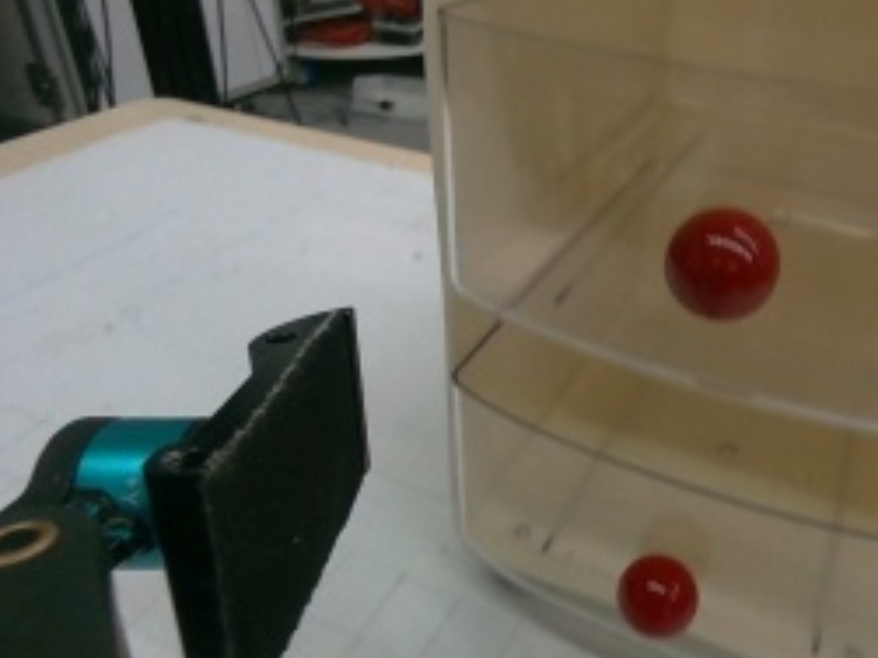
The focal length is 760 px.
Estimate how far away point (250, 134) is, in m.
0.535
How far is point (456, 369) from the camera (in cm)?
18.1
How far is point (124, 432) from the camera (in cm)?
7.8
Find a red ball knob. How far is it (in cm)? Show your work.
Pixel: (655, 586)
Edge pixels: (629, 567), (689, 626)
Size in pixels = √((689 - 629)² + (626 - 567)²) = 84 px
Real size ≈ 1.7 cm
Depth = focal length · real size / size in pixels = 760 · 1.7 / 84 = 15.4 cm
